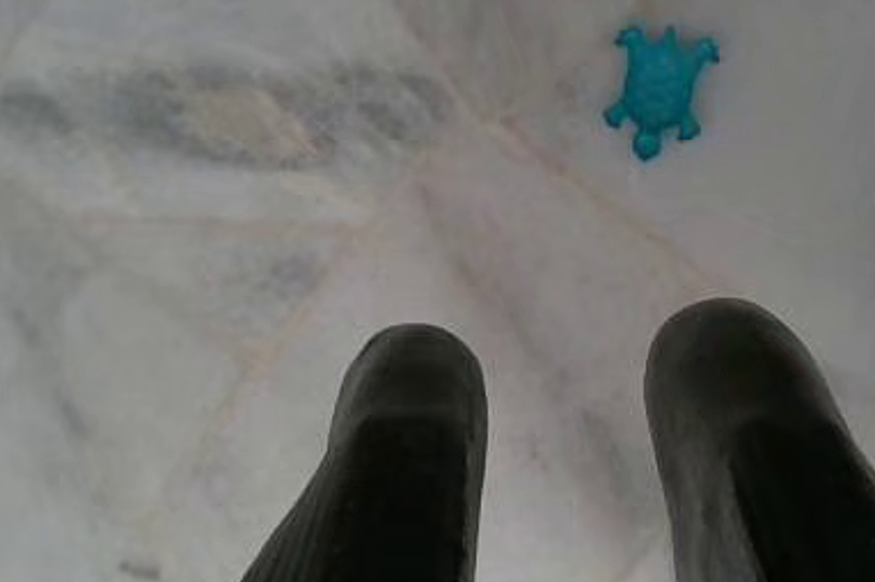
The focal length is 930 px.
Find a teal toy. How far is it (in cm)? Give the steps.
Pixel: (665, 65)
Opposite edges: (638, 156), (673, 28)
Size in the image = √((673 − 638)² + (156 − 28)²) = 133 px
Real size ≈ 9.3 cm
Depth = focal length × real size / size in the image = 930 × 9.3 / 133 = 65.0 cm
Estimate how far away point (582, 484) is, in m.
0.671
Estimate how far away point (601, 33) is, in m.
0.675
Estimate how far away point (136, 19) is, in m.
0.732
